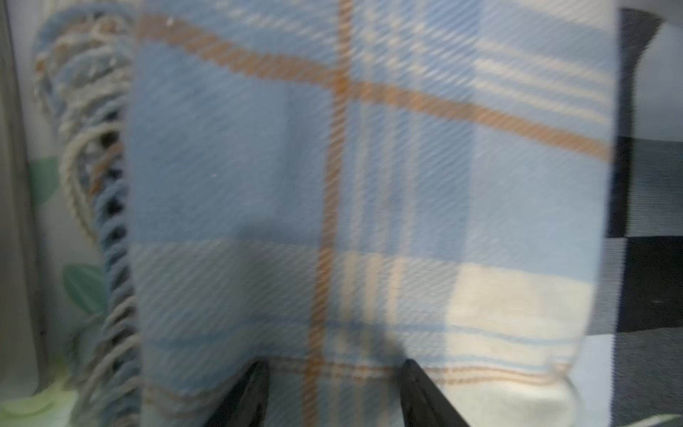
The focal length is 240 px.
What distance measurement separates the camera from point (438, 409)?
2.54 inches

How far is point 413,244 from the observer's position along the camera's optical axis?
89 mm

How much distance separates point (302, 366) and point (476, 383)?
0.080 metres

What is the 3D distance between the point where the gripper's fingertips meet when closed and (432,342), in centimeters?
4.3

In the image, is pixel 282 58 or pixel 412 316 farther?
pixel 412 316

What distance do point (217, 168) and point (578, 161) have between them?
0.438 ft

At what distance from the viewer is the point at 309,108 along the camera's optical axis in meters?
0.077

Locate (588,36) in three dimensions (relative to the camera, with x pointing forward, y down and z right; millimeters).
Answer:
(90, -68, 95)

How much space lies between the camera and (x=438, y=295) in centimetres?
9.6

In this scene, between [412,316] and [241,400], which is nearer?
[241,400]

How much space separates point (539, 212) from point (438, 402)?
7.5 cm

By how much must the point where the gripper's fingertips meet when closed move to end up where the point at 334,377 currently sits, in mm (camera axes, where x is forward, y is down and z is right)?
(0, 5, 0)

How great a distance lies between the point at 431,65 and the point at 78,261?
0.167 metres

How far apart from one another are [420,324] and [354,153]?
69mm

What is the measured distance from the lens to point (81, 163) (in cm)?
8.6

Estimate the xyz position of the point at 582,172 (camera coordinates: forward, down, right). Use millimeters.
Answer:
(93, -21, 97)

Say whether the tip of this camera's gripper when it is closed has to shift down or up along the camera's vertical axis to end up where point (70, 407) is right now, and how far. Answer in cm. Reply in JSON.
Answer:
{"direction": "down", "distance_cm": 2.5}

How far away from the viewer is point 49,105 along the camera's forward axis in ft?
0.269

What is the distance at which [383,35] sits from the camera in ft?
0.253

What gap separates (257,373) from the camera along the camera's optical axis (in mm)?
83

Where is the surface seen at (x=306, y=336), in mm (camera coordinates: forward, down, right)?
(93, 39, -11)

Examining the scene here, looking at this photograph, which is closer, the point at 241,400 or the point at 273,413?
the point at 241,400

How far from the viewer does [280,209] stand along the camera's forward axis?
8.2cm

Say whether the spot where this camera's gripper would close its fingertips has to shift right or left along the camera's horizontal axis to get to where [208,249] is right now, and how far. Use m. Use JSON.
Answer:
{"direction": "left", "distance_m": 0.041}

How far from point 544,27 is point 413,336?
0.119 metres
